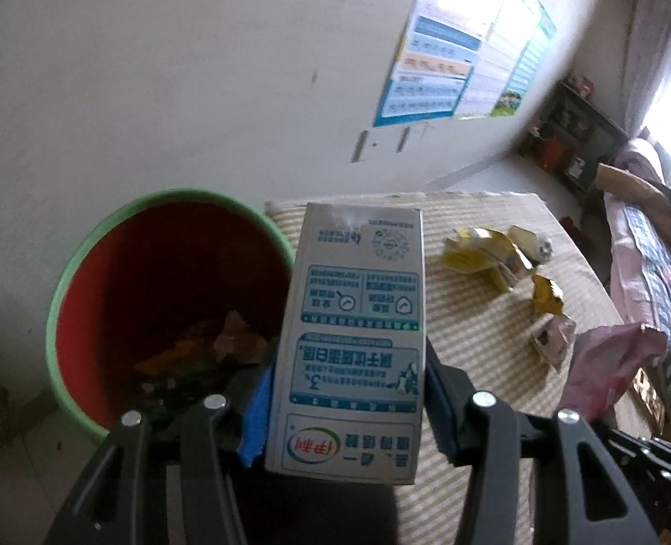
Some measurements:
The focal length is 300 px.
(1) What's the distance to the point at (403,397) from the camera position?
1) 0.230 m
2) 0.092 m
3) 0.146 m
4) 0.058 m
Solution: 2
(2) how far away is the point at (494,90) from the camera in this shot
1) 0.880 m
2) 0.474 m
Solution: 1
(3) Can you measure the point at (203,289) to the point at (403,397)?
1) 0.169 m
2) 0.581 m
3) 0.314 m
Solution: 3
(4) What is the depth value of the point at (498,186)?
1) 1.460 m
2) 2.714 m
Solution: 1
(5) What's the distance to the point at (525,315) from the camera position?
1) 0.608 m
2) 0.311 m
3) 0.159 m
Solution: 2
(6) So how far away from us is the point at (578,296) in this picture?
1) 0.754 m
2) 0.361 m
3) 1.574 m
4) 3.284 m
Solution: 2
